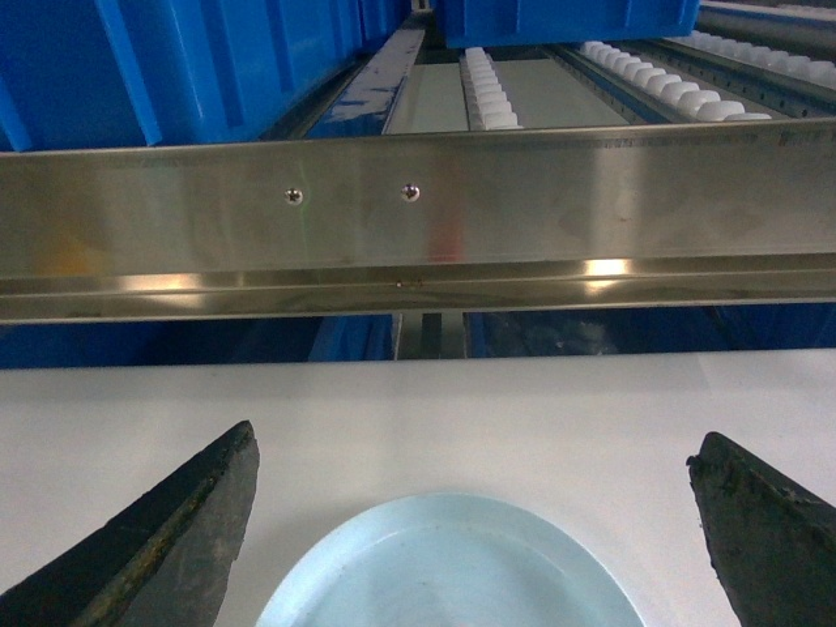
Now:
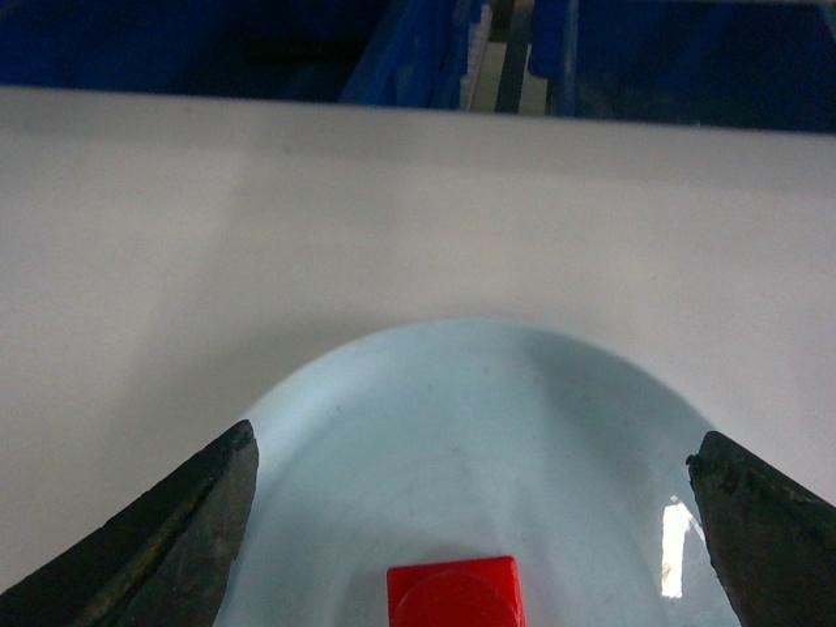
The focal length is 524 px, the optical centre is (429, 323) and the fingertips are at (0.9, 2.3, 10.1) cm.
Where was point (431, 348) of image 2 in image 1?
[401, 517]
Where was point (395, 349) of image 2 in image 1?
[377, 520]
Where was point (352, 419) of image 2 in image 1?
[353, 574]
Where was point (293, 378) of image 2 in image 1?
[313, 548]
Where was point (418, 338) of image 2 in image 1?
[392, 511]
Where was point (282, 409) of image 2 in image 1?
[306, 573]
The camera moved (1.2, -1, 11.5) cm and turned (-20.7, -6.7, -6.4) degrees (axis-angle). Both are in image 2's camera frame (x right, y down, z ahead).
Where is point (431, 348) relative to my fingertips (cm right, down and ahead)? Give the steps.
Same point in image 1: (401, 517)
Lens distortion: small, but the point shifts too little to triangulate reliably
Depth ≈ 17.9 cm
Right of the camera = (x - centre x) * depth / focal length = (431 - 429) * 17.9 / 524 = 0.1 cm
Down from the camera = (y - centre y) * depth / focal length = (348 - 323) * 17.9 / 524 = 0.9 cm
From the fingertips = (right, down, depth) - fingertips = (0.1, 0.9, 17.9) - (0.9, 2.3, 10.1) = (-0.8, -1.4, 7.8) cm
Between the fingers? no
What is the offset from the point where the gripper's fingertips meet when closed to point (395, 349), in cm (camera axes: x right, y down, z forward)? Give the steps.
Same point in image 1: (377, 520)
Lens distortion: small
With the camera's turn undone = (377, 520) rotated by (20.7, 6.7, 6.4) degrees = (430, 319)
Parallax in x = 430 - 395 = 35 px
Pixels from centre = 430 - 429 = 1 px
Depth = (focal length * move right - pixels from centre * move ahead) / parallax = (524 * 1.2 - 1 * 11.5) / 35 = (628.8 - 11.5) / 35 = 617.3 / 35 = 17.6 cm
Right of the camera = (x - centre x) * depth / focal length = (395 - 429) * 17.6 / 524 = -1.1 cm
Down from the camera = (y - centre y) * depth / focal length = (349 - 323) * 17.6 / 524 = 0.9 cm
From the fingertips = (right, down, depth) - fingertips = (-1.1, 0.9, 17.6) - (0.9, 2.3, 10.1) = (-2.0, -1.4, 7.5) cm
Between the fingers? no
